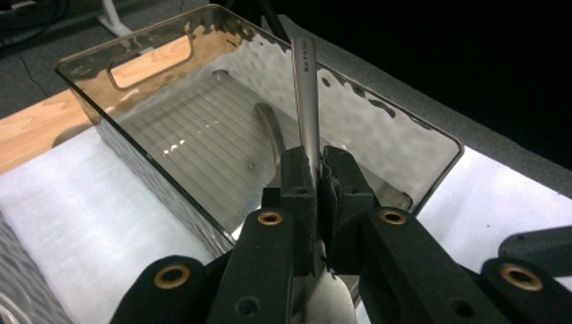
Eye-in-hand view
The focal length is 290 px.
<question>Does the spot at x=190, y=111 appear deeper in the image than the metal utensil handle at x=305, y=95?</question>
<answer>Yes</answer>
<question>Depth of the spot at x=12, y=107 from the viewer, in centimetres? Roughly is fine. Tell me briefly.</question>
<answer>The spot at x=12, y=107 sits 112 centimetres from the camera.</answer>
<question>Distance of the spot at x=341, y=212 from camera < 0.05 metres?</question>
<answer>No</answer>
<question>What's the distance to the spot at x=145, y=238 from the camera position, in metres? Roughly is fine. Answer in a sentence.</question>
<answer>In camera coordinates, the spot at x=145, y=238 has a depth of 0.22 metres.</answer>
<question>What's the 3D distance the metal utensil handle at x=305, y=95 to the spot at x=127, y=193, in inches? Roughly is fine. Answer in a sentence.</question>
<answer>The segment joining the metal utensil handle at x=305, y=95 and the spot at x=127, y=193 has a length of 7 inches.</answer>
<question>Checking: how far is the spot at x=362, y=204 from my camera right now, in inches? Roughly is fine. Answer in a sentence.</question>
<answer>The estimated depth of the spot at x=362, y=204 from the camera is 3 inches.</answer>
